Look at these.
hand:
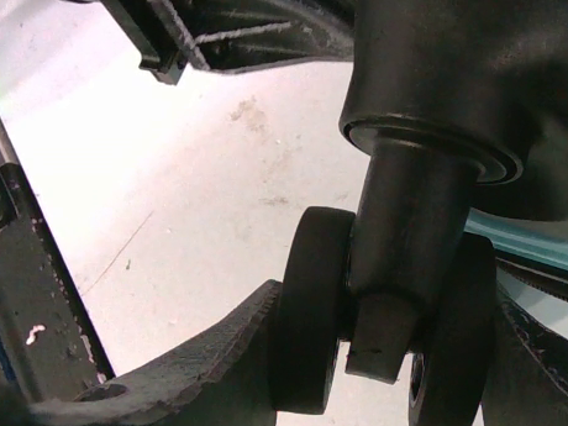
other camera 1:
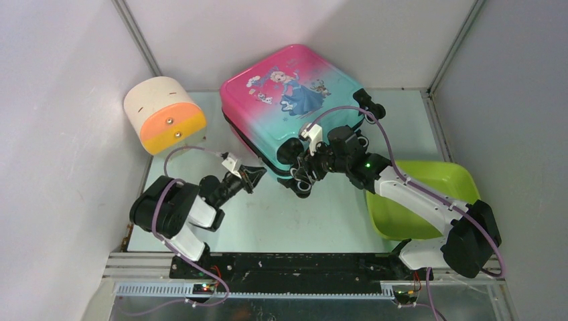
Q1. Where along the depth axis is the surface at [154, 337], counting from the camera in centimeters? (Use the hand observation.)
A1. 36.7cm

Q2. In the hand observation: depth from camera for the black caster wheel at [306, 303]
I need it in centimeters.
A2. 11.8cm

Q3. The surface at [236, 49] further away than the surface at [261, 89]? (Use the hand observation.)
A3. no

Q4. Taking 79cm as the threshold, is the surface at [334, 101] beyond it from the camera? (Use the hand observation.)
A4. no

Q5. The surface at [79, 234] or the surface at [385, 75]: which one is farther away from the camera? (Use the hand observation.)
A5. the surface at [79, 234]

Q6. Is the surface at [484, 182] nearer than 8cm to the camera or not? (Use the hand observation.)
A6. no

